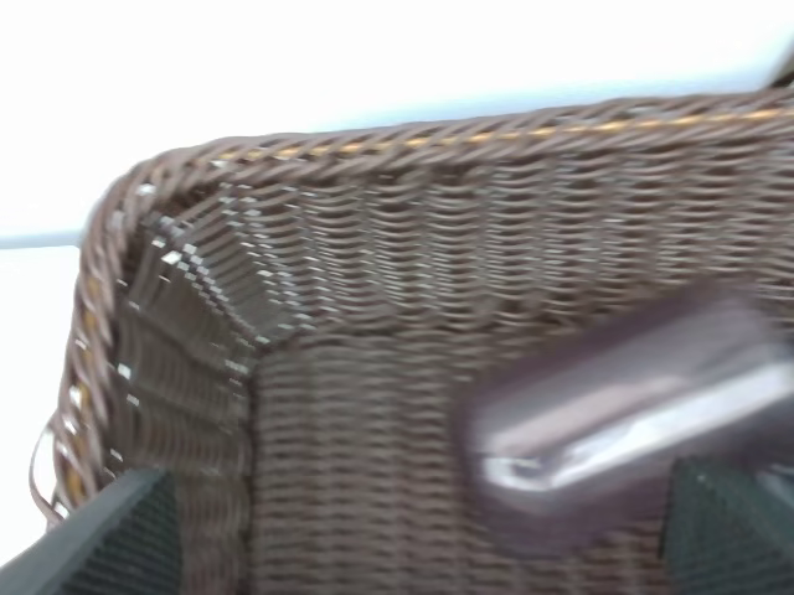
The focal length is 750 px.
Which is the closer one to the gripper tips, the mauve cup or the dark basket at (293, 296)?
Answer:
mauve cup
